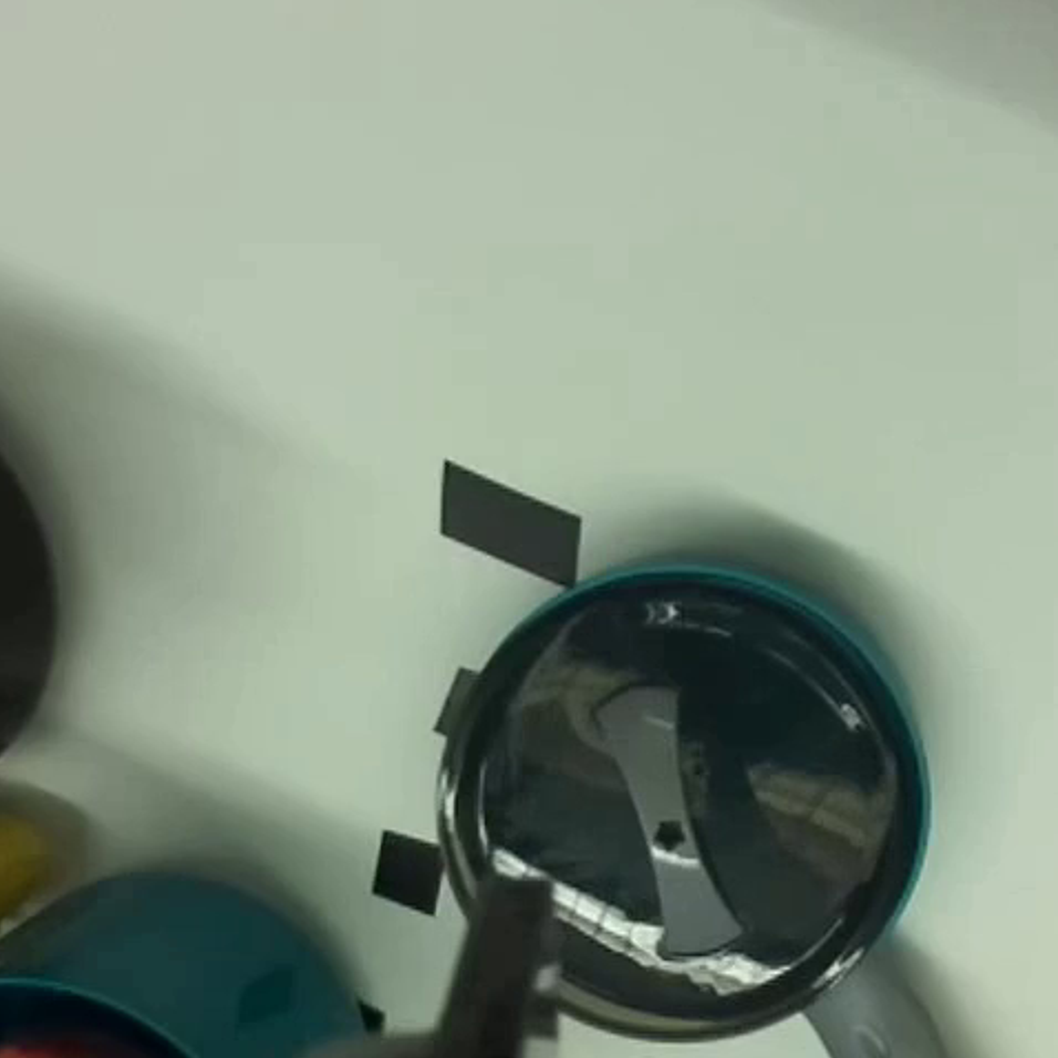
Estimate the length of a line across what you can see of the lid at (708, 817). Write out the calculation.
True span ~ 11.2 cm
Edges: (528, 622), (847, 969)
Span in the image = sqrt((847 - 528)**2 + (969 - 622)**2) = 471 px
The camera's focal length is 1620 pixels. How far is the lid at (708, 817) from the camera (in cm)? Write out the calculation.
Distance = focal length * true span / span in the image = 1620 * 11.2 / 471 = 38.5 cm
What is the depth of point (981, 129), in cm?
35.6
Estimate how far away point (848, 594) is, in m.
0.389
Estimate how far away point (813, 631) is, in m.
0.368
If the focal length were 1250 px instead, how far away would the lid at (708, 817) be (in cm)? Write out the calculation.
Distance = focal length * true span / span in the image = 1250 * 11.2 / 471 = 29.7 cm
